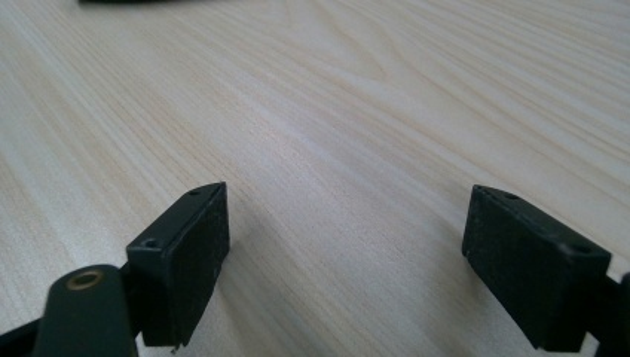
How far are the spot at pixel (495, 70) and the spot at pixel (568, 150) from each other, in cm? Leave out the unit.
4.7

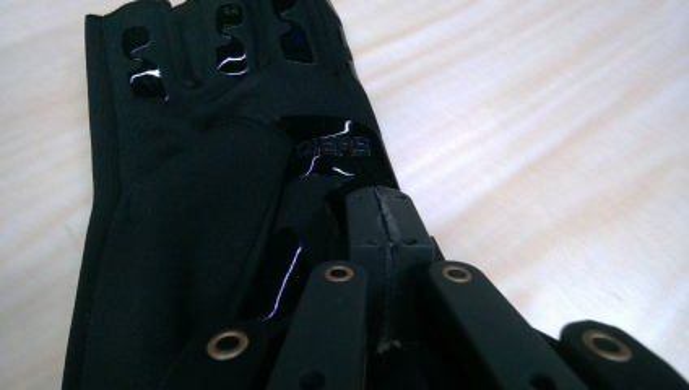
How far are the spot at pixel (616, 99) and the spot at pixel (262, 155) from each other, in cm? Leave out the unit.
14.6

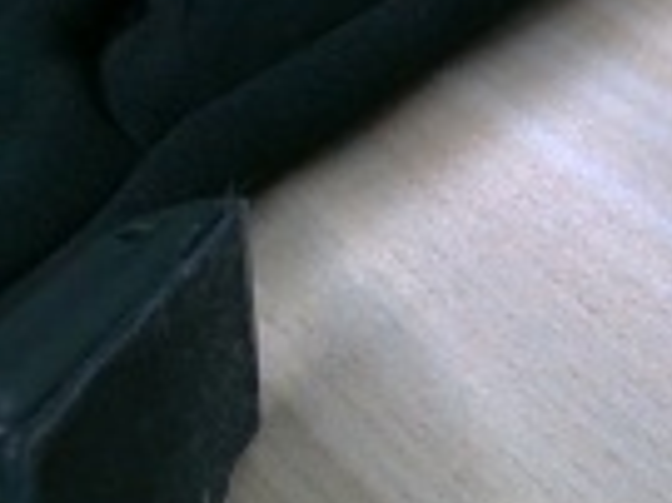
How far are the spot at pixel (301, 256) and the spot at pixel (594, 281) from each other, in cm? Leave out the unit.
3.1

